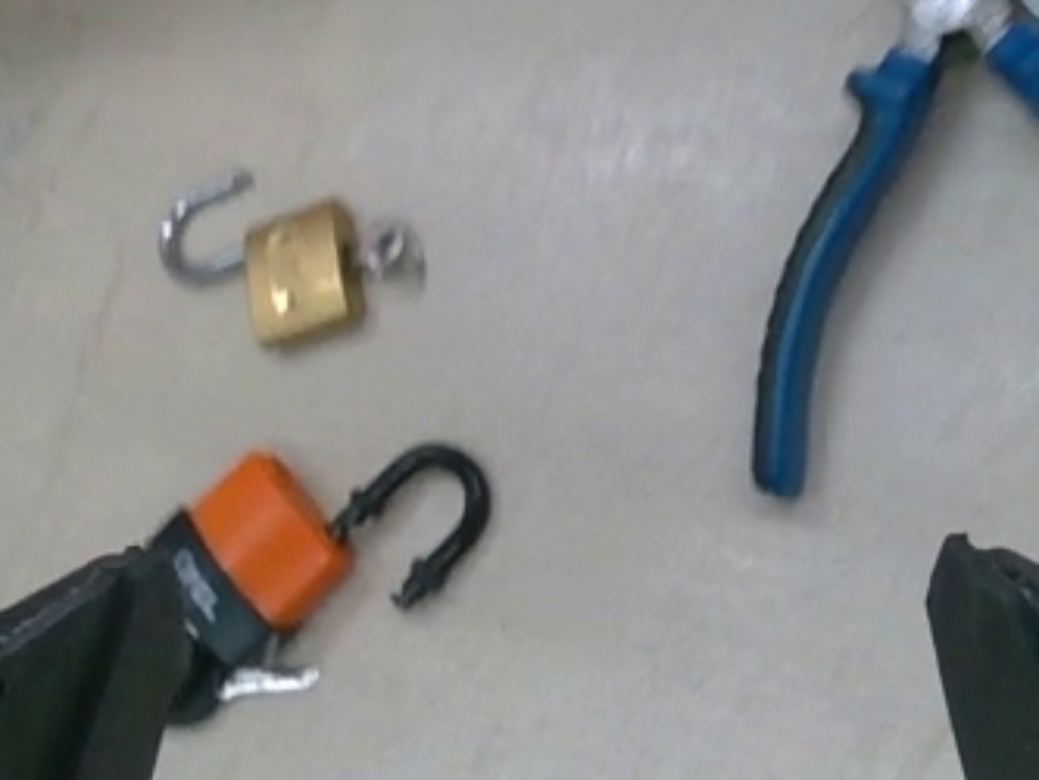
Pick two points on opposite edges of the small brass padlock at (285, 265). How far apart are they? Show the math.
Physical size ≈ 4.1 cm
Endpoints: (262, 344), (303, 206)
Size in the image = √((303 − 262)² + (344 − 206)²) = 144 px
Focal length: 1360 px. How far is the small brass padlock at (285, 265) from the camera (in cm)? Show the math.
Distance from the camera = focal length × physical size / size in the image = 1360 × 4.1 / 144 = 38.7 cm
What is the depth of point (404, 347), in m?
0.379
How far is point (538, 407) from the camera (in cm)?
35.9
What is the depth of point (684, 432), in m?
0.342
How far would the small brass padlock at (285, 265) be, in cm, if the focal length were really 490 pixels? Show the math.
Distance from the camera = focal length × physical size / size in the image = 490 × 4.1 / 144 = 14.0 cm
